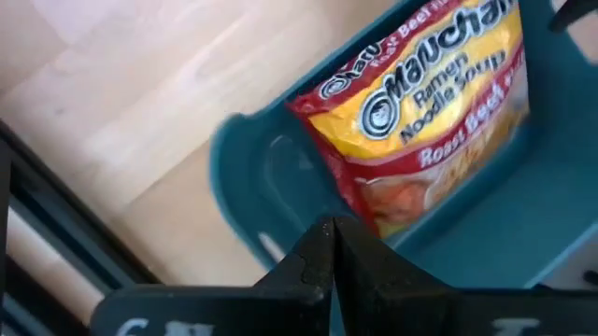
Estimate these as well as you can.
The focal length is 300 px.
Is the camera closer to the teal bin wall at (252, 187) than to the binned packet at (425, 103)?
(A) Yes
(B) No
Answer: (B) No
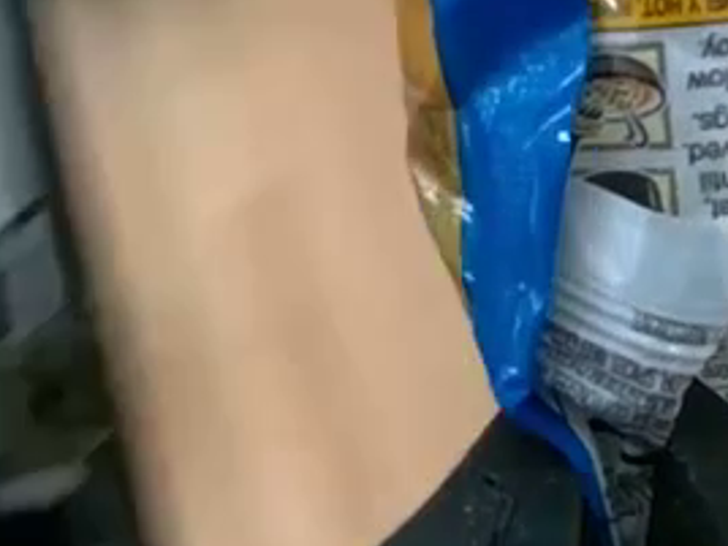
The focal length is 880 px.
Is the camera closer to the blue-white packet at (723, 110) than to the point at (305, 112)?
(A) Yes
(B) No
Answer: (A) Yes
